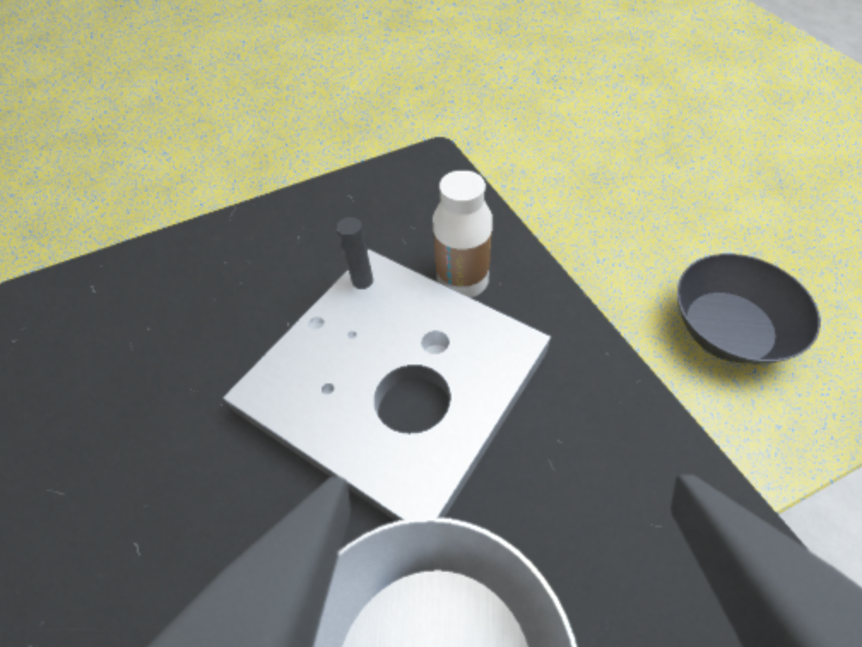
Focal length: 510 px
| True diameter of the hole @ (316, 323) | 0.01 meters |
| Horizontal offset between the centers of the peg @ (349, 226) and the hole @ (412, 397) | 0.11 meters |
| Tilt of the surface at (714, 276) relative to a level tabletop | 59° |
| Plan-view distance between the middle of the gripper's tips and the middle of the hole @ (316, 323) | 0.22 meters |
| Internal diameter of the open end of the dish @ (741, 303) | 0.09 meters |
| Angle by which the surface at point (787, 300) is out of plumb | 29° |
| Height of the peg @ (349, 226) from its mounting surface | 0.06 meters |
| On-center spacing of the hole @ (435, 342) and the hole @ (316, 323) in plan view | 0.09 meters |
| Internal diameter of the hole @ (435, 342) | 0.02 meters |
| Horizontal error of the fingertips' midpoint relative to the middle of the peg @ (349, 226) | 0.24 meters |
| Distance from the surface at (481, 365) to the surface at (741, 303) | 0.22 meters |
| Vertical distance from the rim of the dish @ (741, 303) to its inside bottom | 0.03 meters |
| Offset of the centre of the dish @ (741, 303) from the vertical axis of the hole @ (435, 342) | 0.23 meters |
